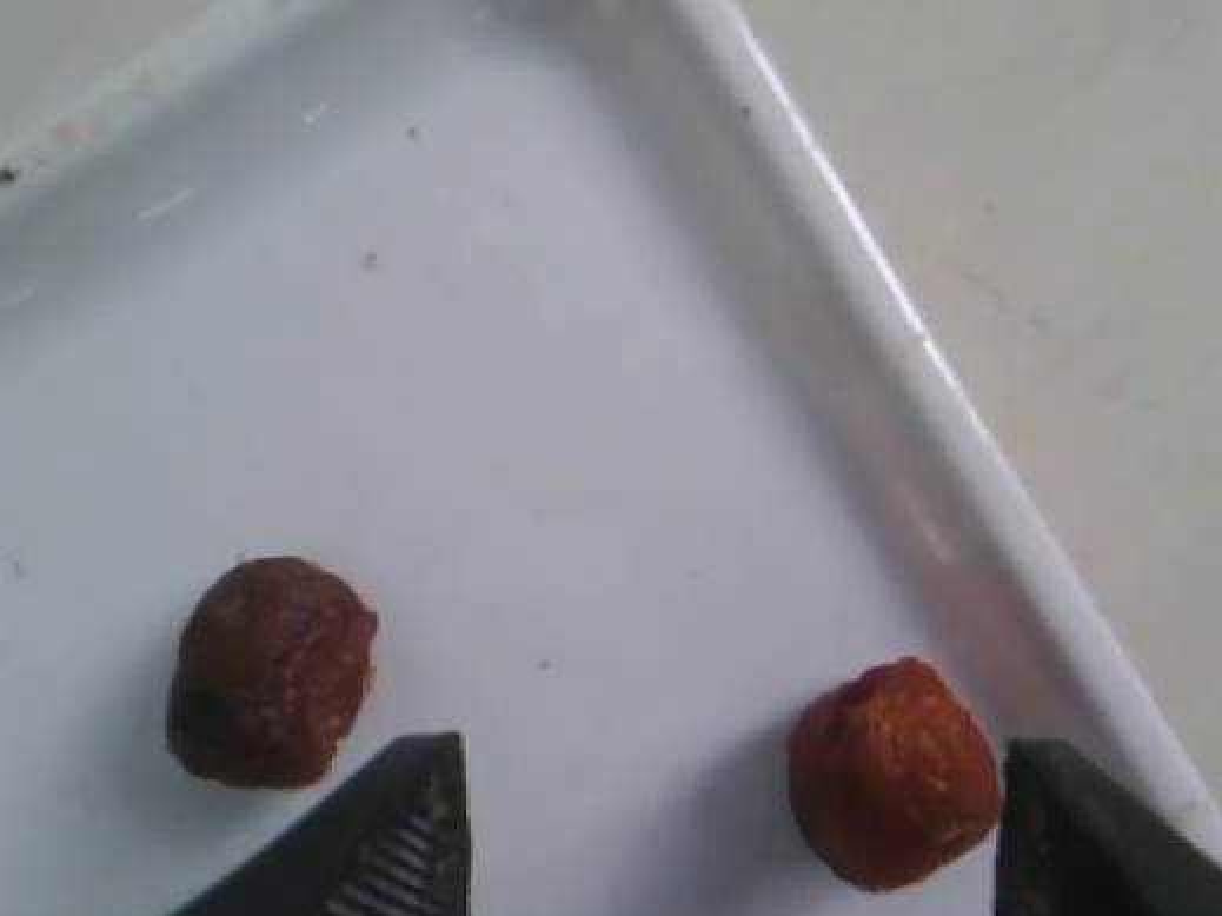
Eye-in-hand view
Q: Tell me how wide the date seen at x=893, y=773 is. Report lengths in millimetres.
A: The date seen at x=893, y=773: about 24 mm.
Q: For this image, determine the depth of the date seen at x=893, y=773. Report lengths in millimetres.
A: The date seen at x=893, y=773 sits about 129 mm away.
